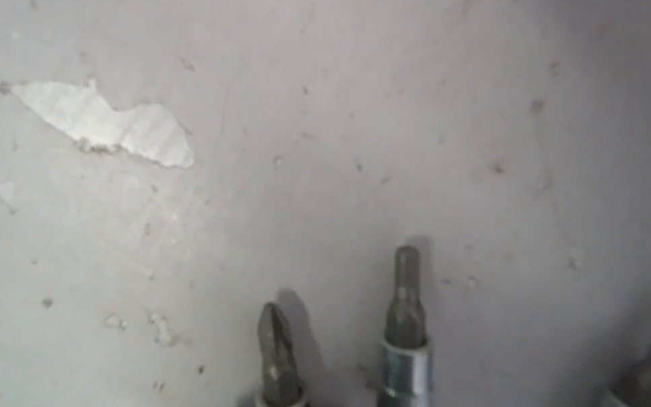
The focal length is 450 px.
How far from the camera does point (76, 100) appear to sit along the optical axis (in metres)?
0.079

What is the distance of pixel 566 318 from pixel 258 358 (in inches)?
2.39

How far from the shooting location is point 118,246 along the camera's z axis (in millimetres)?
87

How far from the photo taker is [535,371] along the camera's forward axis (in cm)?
9.6

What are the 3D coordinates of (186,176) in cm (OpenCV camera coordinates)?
(-2.7, -0.5, 8.3)

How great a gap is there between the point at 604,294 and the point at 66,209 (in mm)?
104

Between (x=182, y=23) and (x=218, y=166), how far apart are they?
0.080 feet

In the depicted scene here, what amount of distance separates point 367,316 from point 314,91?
0.042 m

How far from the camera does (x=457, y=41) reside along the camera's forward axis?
7.8cm

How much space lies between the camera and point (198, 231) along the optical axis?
8.7cm

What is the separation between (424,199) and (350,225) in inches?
0.56

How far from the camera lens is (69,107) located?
7.9 cm

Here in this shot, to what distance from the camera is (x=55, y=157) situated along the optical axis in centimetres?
8.2

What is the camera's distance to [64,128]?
8.0 cm

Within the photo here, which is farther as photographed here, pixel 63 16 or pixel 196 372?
pixel 196 372

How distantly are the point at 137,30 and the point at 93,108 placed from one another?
1.6 cm

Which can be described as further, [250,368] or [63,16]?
[250,368]

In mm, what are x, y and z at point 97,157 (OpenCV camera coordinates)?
(-44, -8, 82)

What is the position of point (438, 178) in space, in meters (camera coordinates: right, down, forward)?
(0.020, -0.004, 0.084)

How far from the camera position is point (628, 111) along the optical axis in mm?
81
